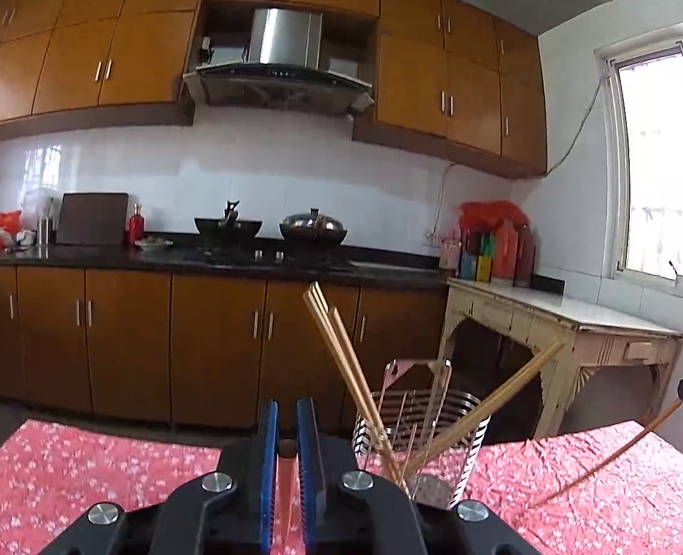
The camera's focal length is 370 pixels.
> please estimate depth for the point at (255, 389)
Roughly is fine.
Somewhere near 1.4 meters.
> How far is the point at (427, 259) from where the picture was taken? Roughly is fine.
Looks like 2.1 meters.
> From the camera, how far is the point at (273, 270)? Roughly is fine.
Roughly 1.4 meters.
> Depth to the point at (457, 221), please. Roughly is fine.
Roughly 2.2 meters from the viewpoint.
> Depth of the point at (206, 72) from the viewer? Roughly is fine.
The camera is 1.3 meters from the point at (206, 72).
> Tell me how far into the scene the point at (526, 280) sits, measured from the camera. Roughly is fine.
It's about 1.9 meters away.
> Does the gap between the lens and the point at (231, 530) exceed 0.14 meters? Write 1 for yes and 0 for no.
0
